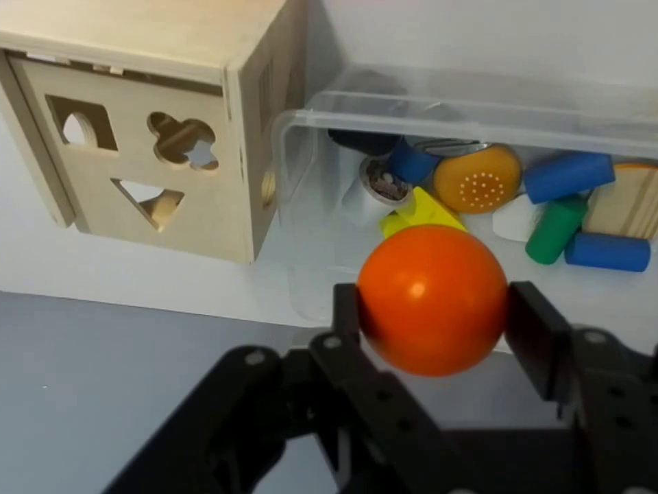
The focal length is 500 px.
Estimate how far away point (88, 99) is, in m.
0.270
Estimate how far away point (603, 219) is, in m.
0.425
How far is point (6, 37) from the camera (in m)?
0.242
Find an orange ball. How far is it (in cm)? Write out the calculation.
Pixel: (431, 282)
Edge pixels: (432, 224), (432, 375)
Size in the image = 375 - 224 = 151 px
Actual size ~ 4.8 cm
Distance from the camera = focal length * actual size / size in the image = 500 * 4.8 / 151 = 15.9 cm
